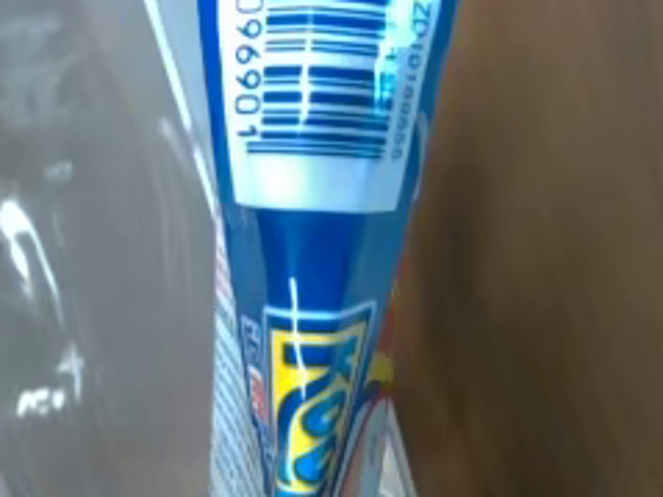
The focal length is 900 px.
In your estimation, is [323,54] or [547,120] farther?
[547,120]

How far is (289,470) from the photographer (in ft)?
0.26

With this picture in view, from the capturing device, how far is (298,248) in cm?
7.8

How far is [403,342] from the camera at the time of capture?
408 millimetres

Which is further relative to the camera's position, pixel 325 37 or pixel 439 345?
pixel 439 345

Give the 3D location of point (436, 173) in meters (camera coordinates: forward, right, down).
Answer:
(0.416, 0.048, -0.034)

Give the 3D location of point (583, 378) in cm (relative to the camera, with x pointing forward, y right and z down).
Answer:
(44.6, 12.3, 6.4)

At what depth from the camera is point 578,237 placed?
1.465 feet

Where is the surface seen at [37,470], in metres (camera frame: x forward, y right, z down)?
(0.343, -0.114, 0.086)

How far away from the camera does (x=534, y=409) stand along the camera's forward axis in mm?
435

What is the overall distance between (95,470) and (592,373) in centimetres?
24.3

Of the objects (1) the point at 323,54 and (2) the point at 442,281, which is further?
(2) the point at 442,281

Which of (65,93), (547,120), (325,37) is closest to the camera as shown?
(325,37)

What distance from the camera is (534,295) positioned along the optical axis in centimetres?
43.6

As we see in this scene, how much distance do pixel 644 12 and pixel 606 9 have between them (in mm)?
25

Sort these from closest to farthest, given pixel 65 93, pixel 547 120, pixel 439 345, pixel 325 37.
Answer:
pixel 325 37 < pixel 65 93 < pixel 439 345 < pixel 547 120

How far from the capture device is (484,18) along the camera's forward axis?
42.8cm

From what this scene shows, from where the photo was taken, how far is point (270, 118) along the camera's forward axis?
7.7 centimetres

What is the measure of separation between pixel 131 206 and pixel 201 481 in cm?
11.6

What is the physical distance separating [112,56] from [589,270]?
24.9cm

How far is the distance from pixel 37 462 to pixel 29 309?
59 millimetres

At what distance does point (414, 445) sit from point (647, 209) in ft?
0.57

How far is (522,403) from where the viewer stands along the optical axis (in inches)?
17.01
